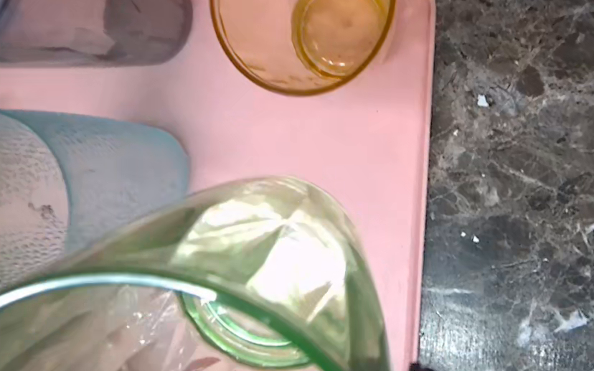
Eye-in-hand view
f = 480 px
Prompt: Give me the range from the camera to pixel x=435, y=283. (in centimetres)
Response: 29.9 centimetres.

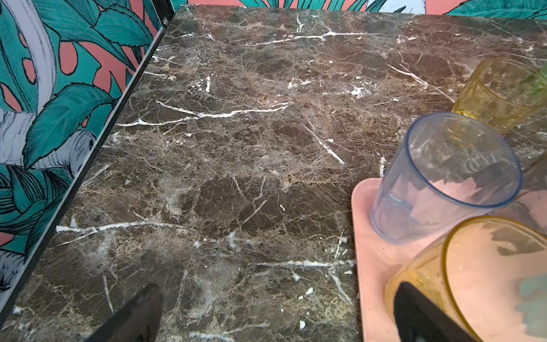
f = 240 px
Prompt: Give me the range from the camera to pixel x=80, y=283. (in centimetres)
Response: 29.1 centimetres.

